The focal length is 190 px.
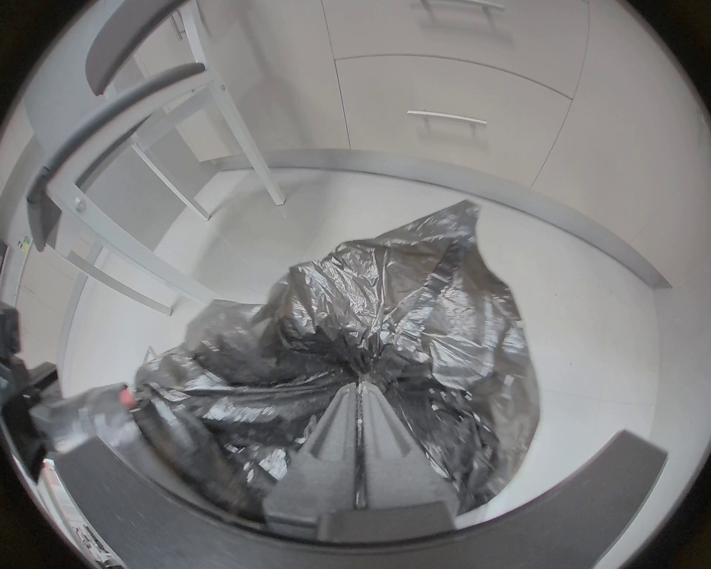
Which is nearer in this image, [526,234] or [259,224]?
[526,234]

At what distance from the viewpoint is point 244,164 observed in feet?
2.275

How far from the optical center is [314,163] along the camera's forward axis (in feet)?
1.956

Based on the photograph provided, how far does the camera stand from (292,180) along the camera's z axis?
603mm

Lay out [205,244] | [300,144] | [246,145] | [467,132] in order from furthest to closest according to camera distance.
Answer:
[205,244]
[300,144]
[246,145]
[467,132]

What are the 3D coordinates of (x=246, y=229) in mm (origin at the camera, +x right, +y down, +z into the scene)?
(-338, -174, 534)

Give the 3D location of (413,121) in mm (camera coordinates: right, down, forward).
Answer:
(123, -345, 318)

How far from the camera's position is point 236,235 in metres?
0.531

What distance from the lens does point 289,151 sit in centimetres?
57.1

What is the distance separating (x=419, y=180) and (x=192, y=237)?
825 millimetres

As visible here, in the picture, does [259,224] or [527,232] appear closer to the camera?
[527,232]

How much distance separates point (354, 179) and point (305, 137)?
0.634 ft

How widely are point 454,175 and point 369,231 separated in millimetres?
286

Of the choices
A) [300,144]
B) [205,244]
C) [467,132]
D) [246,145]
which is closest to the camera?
[467,132]

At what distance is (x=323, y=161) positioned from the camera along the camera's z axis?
0.575 metres

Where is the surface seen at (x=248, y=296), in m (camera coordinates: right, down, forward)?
(-0.260, 0.026, 0.428)

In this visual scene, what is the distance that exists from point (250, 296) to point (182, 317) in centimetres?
24.7

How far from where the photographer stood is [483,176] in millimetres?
396

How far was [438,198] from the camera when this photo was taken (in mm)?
476

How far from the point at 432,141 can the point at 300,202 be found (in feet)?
1.300

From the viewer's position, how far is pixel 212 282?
0.465m

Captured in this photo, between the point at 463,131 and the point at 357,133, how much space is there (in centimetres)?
24.3

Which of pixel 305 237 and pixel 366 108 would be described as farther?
pixel 305 237
